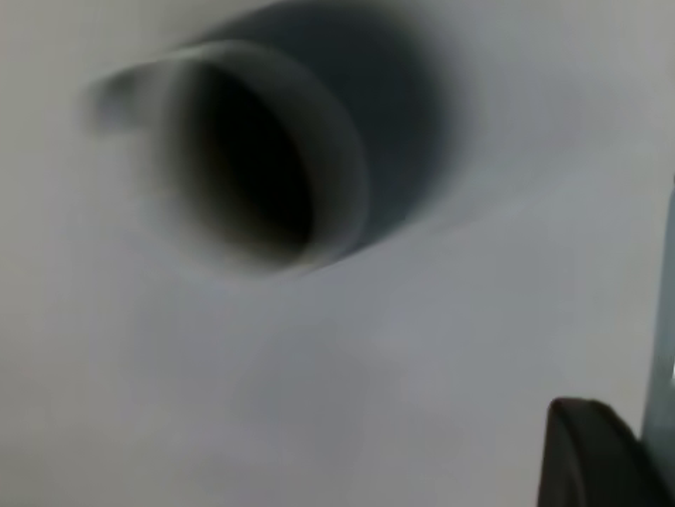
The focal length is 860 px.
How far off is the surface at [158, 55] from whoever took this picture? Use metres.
0.382

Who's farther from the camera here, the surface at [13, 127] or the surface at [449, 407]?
surface at [13, 127]

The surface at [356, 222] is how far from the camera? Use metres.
0.354

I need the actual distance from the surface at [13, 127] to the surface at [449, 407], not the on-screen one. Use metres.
0.267

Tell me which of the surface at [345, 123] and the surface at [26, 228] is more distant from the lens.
surface at [26, 228]

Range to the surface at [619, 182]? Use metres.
0.309

